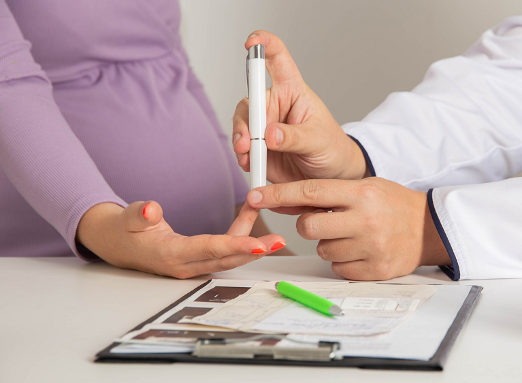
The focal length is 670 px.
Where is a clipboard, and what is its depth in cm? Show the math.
Location: (290, 353)
Endpoints: (97, 353), (454, 342)
Apparent size = √((454 - 97)² + (353 - 342)²) = 357 px
Real size ≈ 21.9 cm
Distance = focal length · real size / apparent size = 670 · 21.9 / 357 = 41.1 cm
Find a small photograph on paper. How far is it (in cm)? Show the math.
Location: (188, 337)
Endpoints: (118, 340), (279, 339)
Apparent size = √((279 - 118)² + (340 - 339)²) = 161 px
Real size ≈ 10.4 cm
Distance = focal length · real size / apparent size = 670 · 10.4 / 161 = 43.3 cm
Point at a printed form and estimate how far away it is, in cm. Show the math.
Location: (306, 320)
Endpoints: (180, 322), (435, 291)
Apparent size = √((435 - 180)² + (322 - 291)²) = 257 px
Real size ≈ 18.4 cm
Distance = focal length · real size / apparent size = 670 · 18.4 / 257 = 48.0 cm
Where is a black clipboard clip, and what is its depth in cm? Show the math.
Location: (265, 349)
Endpoints: (196, 347), (341, 357)
Apparent size = √((341 - 196)² + (357 - 347)²) = 145 px
Real size ≈ 8.9 cm
Distance = focal length · real size / apparent size = 670 · 8.9 / 145 = 41.1 cm
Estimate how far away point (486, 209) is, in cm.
60.3
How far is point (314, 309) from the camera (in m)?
0.486
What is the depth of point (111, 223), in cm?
66.7
